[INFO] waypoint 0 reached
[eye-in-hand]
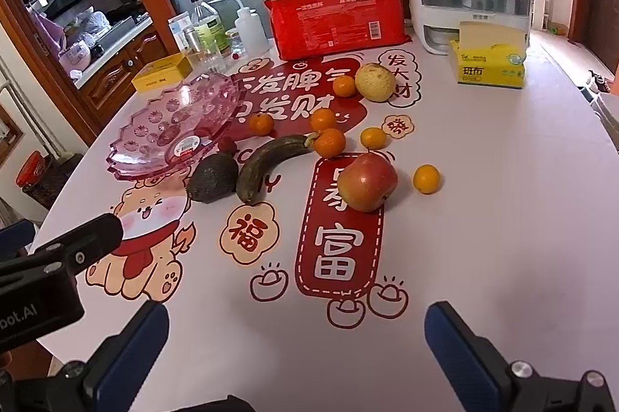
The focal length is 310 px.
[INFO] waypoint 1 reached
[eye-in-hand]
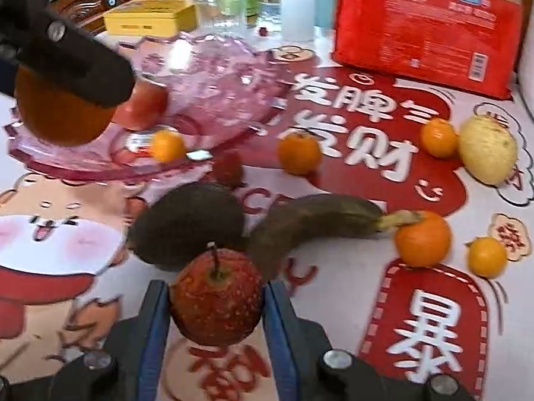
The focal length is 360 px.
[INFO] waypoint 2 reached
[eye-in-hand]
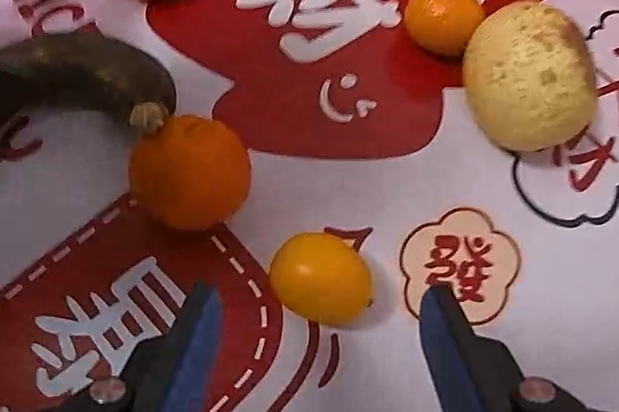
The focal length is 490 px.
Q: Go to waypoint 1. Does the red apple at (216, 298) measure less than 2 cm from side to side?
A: No
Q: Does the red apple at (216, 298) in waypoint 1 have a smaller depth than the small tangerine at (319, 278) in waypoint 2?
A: Yes
